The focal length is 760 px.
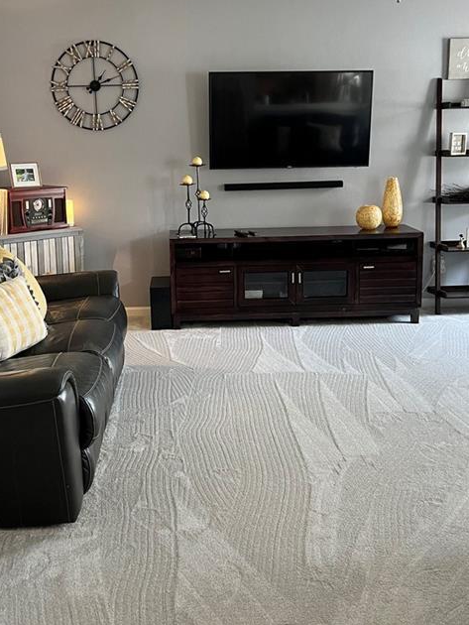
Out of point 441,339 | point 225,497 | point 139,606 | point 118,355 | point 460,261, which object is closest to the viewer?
point 139,606

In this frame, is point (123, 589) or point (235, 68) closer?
point (123, 589)

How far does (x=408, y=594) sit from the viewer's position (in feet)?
7.45

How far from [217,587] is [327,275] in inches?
130

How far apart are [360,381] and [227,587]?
6.60 feet

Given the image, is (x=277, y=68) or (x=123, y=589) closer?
(x=123, y=589)

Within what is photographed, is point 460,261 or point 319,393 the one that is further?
point 460,261

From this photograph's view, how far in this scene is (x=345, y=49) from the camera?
5.49 m

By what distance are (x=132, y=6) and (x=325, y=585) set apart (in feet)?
14.3

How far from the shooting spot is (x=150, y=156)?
18.2 ft

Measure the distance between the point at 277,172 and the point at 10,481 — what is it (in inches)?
143

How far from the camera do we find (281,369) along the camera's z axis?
14.4 ft

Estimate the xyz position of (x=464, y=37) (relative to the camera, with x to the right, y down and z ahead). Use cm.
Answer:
(168, -201, 550)

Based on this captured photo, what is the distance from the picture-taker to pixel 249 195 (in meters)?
5.66

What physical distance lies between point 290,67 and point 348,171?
2.86 feet

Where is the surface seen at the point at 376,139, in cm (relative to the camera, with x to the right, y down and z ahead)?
(106, -129, 565)

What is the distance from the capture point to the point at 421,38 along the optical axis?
550 cm

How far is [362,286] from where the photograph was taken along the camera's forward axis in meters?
5.35

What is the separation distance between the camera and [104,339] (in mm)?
3484

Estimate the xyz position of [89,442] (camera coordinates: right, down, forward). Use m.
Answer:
(-0.52, 0.47, 2.73)

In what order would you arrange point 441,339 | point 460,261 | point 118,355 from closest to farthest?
point 118,355
point 441,339
point 460,261

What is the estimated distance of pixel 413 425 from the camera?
3.53 metres

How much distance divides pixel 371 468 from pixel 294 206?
297 cm
